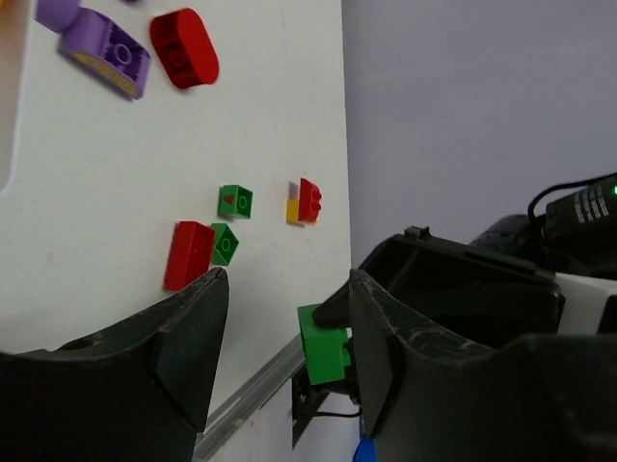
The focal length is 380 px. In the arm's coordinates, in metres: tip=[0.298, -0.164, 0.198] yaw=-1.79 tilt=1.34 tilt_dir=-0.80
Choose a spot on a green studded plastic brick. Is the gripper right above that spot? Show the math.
Green studded plastic brick: pixel (234, 197)
Where the gripper would land: (6, 270)
Error right in the image ≈ 0.200 m
Error up in the image ≈ 0.072 m
Image right, in the arm's axes = (cos(yaw), sin(yaw)) = (cos(-1.79), sin(-1.79)) = (-0.217, -0.976)
Image up, in the arm's axes = (-sin(yaw), cos(yaw)) = (0.976, -0.217)
Move = error right * image right + error up * image up = 0.200 * (-0.217, -0.976) + 0.072 * (0.976, -0.217) = (0.027, -0.211) m
Target = tip + move = (0.298, -0.164) + (0.027, -0.211) = (0.325, -0.375) m
Length of the move = sqrt(0.027^2 + (-0.211)^2) = 0.213 m
Lined up (within 0.02 m)? 0.213 >= 0.02, so no
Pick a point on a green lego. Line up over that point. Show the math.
Green lego: pixel (226, 243)
Where the gripper would land: (6, 270)
Error right in the image ≈ 0.191 m
Error up in the image ≈ 0.024 m
Image right, in the arm's axes = (cos(yaw), sin(yaw)) = (cos(-1.79), sin(-1.79)) = (-0.217, -0.976)
Image up, in the arm's axes = (-sin(yaw), cos(yaw)) = (0.976, -0.217)
Move = error right * image right + error up * image up = 0.191 * (-0.217, -0.976) + 0.024 * (0.976, -0.217) = (-0.018, -0.192) m
Target = tip + move = (0.298, -0.164) + (-0.018, -0.192) = (0.280, -0.356) m
Length of the move = sqrt((-0.018)^2 + (-0.192)^2) = 0.193 m
Lined up already (within 0.02 m)? 0.193 >= 0.02, so no
